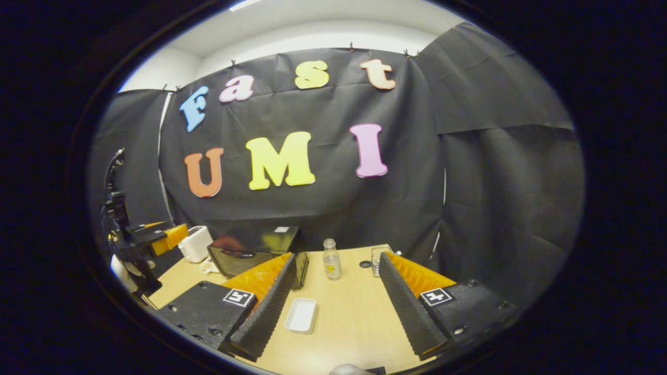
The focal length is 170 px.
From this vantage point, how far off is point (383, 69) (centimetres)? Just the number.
70.9
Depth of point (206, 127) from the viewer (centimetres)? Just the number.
72.2
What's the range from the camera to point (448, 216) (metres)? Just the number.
0.786
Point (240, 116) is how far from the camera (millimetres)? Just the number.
731
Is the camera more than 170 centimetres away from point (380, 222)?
no
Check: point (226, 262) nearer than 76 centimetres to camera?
yes
